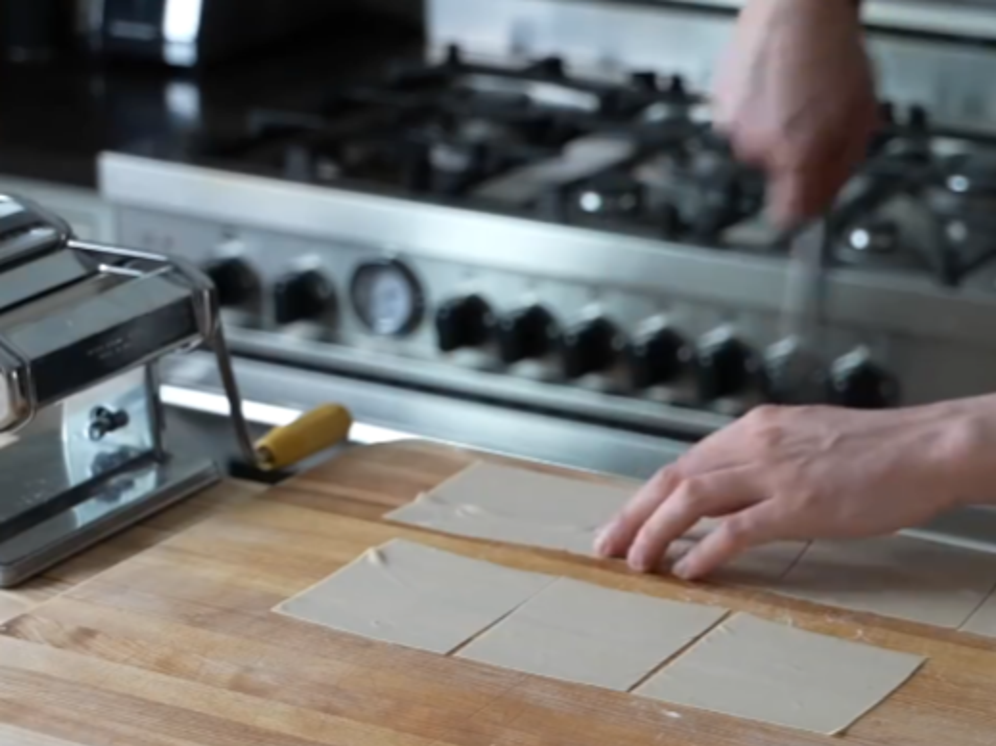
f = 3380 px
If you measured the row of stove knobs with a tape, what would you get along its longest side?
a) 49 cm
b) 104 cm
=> a
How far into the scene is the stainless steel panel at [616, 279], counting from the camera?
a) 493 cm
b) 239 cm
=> b
